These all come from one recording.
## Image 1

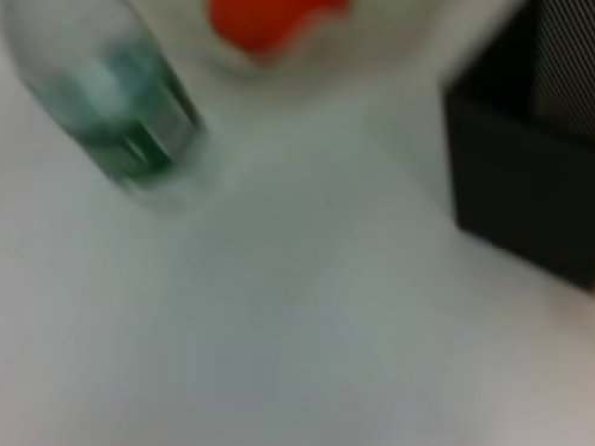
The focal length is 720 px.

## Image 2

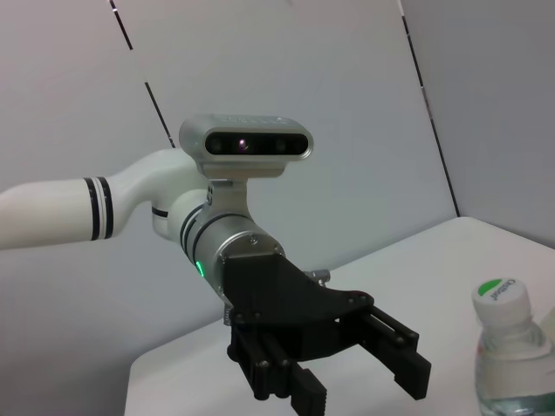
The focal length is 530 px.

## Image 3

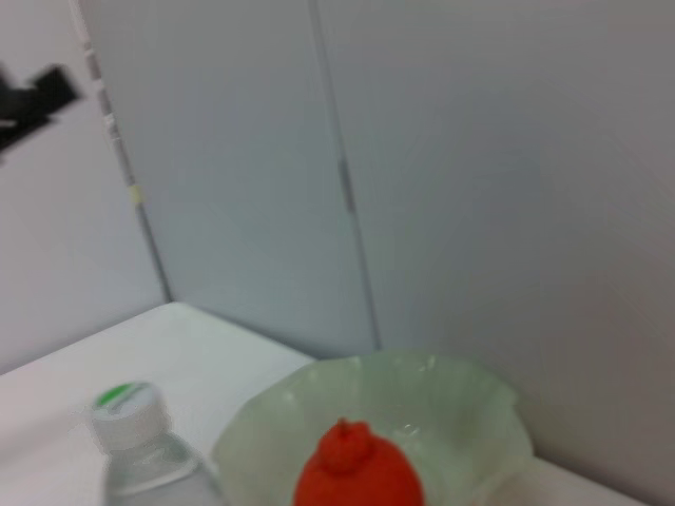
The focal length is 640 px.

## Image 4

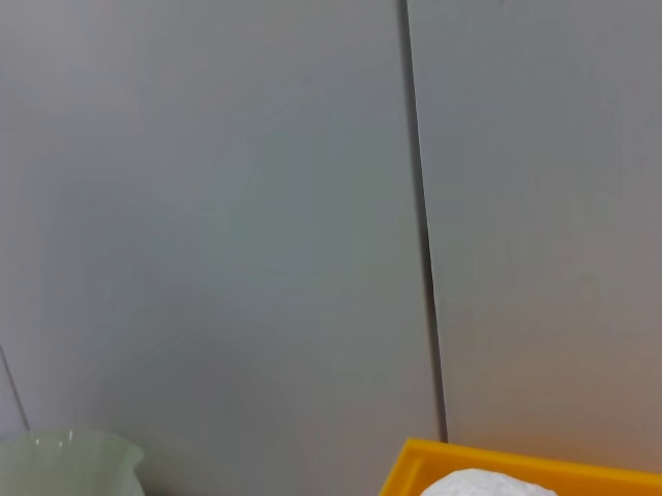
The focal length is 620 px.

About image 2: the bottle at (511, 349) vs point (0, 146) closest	bottle at (511, 349)
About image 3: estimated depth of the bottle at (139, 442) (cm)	28.9
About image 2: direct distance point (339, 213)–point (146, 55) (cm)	38.0
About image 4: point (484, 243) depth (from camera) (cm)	34.2
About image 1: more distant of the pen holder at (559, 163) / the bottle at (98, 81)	bottle
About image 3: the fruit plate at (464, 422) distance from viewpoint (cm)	48.1
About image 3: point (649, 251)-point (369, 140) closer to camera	point (649, 251)
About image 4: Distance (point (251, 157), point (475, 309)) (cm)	16.0
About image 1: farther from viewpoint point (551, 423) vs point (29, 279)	point (29, 279)
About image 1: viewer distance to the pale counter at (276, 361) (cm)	33.4
